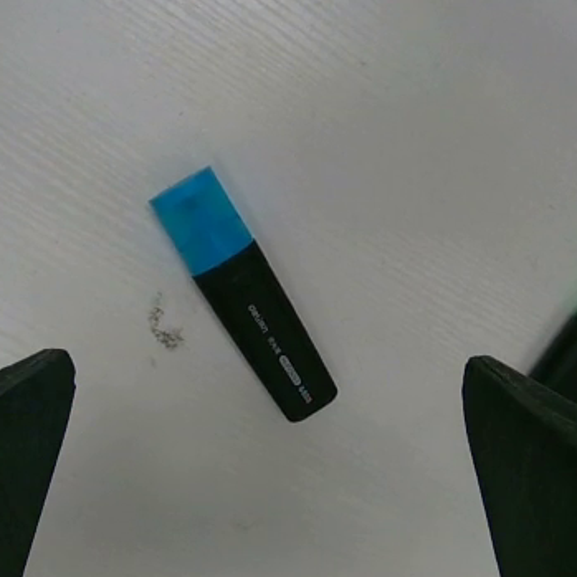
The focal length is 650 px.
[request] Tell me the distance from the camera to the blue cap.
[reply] Around 9.1 in.
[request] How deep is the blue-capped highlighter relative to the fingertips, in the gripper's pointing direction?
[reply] Around 2.9 in.
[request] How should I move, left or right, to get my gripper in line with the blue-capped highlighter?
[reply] Left.
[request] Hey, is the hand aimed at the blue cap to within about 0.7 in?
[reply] No.
